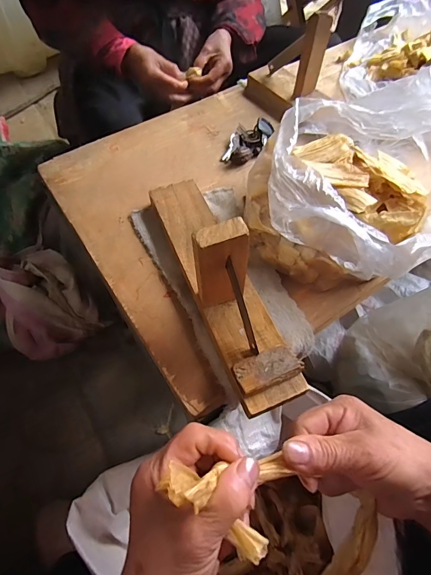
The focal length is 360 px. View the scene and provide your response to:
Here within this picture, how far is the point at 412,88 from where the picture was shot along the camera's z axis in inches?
12.55

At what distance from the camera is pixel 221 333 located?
1.137 ft

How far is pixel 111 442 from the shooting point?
755 mm

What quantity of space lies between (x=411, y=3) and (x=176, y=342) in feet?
2.450

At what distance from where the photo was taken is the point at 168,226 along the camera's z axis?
408mm

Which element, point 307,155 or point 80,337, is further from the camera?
point 80,337

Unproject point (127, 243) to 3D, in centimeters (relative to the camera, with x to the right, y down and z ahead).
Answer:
(-10.4, -5.2, 42.3)

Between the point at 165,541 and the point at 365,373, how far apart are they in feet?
1.668

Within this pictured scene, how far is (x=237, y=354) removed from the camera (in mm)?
338

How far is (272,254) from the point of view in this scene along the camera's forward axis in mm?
387

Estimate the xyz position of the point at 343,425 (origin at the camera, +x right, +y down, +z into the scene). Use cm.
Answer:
(9.3, 9.9, 27.3)

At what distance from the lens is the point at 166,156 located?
0.498m

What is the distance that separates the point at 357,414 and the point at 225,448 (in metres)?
0.103

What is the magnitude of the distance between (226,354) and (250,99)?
0.432 m

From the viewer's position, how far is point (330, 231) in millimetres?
313

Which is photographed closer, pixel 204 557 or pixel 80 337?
pixel 204 557

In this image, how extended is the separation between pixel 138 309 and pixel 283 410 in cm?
24.4

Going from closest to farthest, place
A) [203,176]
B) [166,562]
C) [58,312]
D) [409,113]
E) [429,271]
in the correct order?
[166,562], [409,113], [203,176], [58,312], [429,271]

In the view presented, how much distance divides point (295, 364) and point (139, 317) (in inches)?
6.35

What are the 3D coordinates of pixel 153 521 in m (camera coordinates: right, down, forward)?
(-0.037, 0.140, 0.226)

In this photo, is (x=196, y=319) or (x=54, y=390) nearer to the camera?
(x=196, y=319)

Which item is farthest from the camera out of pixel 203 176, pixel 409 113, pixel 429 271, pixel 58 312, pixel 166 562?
pixel 429 271

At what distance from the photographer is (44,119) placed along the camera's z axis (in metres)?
1.220
